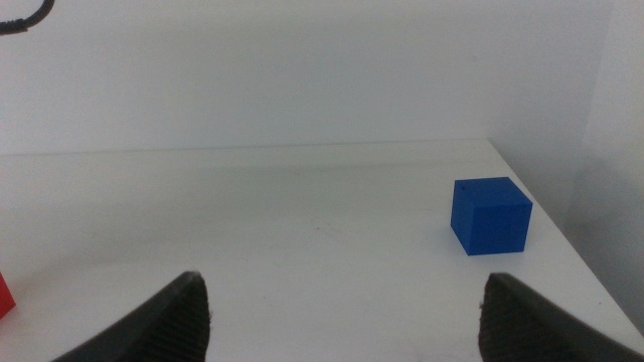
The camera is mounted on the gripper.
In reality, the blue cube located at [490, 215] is 6.9cm wide.
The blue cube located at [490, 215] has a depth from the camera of 37.9cm.
